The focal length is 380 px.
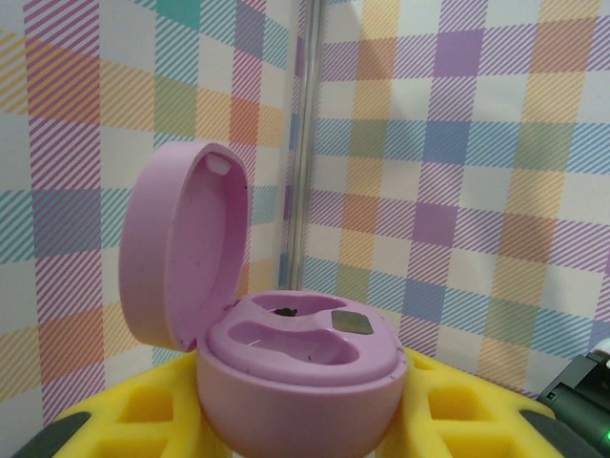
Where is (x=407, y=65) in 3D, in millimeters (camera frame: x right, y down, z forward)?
(235, -359, 812)

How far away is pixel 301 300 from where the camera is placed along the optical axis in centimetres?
10.0

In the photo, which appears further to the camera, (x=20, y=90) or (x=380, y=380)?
(x=20, y=90)

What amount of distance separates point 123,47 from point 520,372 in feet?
3.02

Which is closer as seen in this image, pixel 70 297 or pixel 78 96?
pixel 78 96

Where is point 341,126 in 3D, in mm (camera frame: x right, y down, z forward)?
(102, -251, 908)

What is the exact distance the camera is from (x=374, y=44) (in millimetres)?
844

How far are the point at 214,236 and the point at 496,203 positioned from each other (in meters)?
0.78

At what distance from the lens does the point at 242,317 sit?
80 mm

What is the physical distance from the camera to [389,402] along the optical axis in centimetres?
6.5

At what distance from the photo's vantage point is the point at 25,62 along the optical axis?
16.90 inches

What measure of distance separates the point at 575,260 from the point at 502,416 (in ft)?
2.61

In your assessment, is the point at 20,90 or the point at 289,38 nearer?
the point at 20,90

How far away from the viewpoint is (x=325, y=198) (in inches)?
37.44

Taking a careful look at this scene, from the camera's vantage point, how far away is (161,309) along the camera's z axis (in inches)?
2.53

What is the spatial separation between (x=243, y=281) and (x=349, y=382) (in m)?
0.81

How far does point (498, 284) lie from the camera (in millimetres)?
764
